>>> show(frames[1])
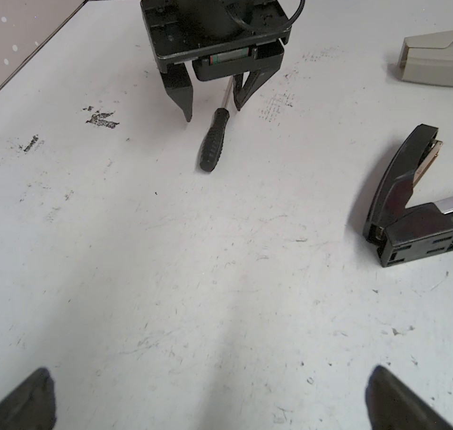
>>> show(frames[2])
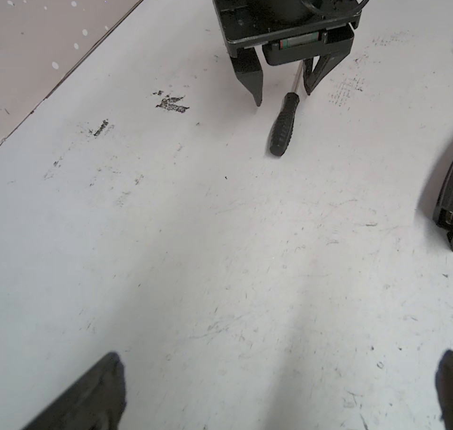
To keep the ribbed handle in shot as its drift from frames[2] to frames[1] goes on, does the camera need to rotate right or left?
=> Left.
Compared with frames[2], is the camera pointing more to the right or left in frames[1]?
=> Right.
